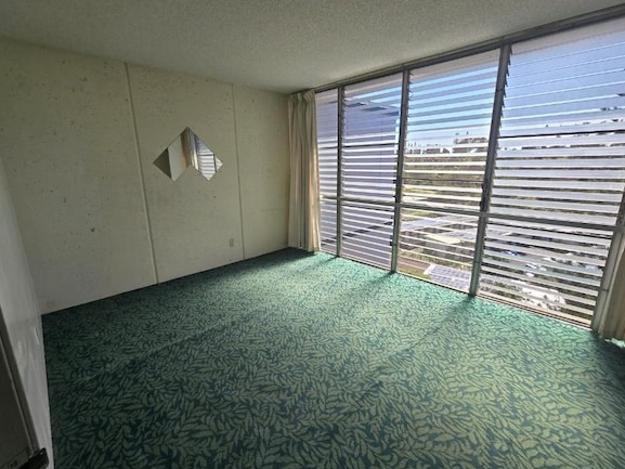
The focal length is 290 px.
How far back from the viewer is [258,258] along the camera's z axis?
4.25 meters

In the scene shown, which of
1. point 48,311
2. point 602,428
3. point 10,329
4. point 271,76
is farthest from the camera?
point 271,76

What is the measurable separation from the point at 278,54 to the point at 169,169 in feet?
5.53

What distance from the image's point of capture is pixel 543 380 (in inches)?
76.0

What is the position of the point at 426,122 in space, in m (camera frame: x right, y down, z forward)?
(1.16, -1.15, 3.04)

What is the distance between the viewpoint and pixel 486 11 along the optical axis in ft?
6.54

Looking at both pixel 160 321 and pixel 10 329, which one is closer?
pixel 10 329

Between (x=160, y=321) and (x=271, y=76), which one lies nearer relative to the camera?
(x=160, y=321)

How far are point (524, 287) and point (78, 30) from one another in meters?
4.18

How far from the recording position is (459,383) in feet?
6.26

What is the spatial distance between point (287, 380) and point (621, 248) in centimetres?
257

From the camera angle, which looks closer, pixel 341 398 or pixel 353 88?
pixel 341 398

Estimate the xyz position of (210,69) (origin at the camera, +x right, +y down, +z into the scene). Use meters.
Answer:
(-1.07, -1.72, 2.99)

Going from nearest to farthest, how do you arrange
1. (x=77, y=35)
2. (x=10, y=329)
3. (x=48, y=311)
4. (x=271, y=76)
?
(x=10, y=329) → (x=77, y=35) → (x=48, y=311) → (x=271, y=76)

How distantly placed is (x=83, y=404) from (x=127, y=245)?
1729 mm

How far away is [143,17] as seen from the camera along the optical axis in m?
1.90

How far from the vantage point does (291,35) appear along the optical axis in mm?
2214

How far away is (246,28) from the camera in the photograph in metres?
2.08

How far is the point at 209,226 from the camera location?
3.68 meters

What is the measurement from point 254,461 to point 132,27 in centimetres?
284

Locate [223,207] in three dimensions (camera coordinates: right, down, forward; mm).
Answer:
(-1169, -354, 3770)

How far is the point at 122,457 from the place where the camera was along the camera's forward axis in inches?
55.5

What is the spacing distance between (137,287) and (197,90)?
2325 mm
